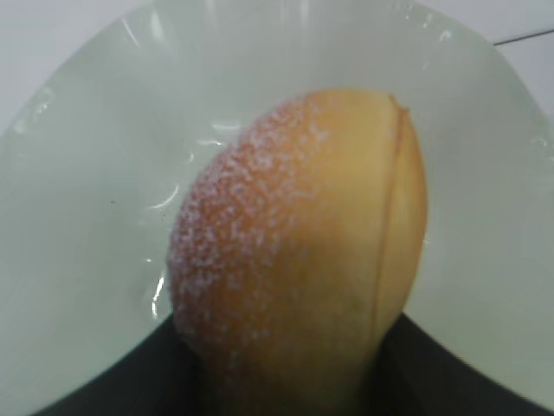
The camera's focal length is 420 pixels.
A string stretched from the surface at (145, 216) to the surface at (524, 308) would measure 15.1 centimetres.
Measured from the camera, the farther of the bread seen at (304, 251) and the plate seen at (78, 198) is the plate.
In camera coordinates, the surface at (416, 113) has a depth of 18.0 centimetres.
